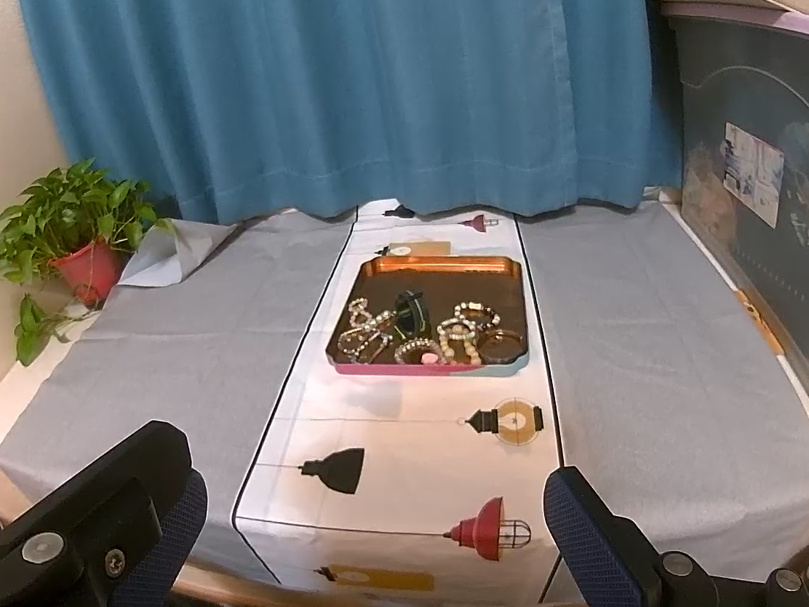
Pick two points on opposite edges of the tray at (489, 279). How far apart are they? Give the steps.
True size ≈ 26.2 cm
Opposite edges: (339, 315), (526, 315)
Apparent size = 526 - 339 = 187 px
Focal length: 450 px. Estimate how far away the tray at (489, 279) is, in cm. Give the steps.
Depth = focal length · true size / apparent size = 450 · 26.2 / 187 = 63.0 cm
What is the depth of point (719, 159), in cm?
52.2
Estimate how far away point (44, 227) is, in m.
0.681
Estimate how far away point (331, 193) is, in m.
0.854
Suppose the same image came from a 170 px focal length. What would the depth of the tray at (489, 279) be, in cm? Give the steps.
Depth = focal length · true size / apparent size = 170 · 26.2 / 187 = 23.8 cm
